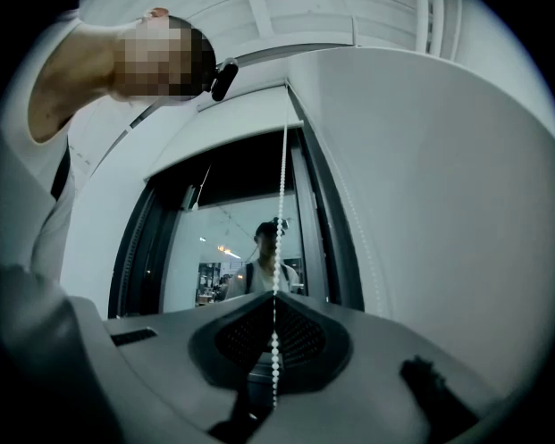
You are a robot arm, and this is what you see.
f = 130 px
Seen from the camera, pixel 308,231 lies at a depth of 0.270 m.
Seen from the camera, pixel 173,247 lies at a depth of 0.593 m.
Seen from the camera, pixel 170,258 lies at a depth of 0.565 m.
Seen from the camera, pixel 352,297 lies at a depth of 0.174 m.
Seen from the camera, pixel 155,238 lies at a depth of 0.503 m.
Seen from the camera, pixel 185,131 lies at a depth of 0.633 m.
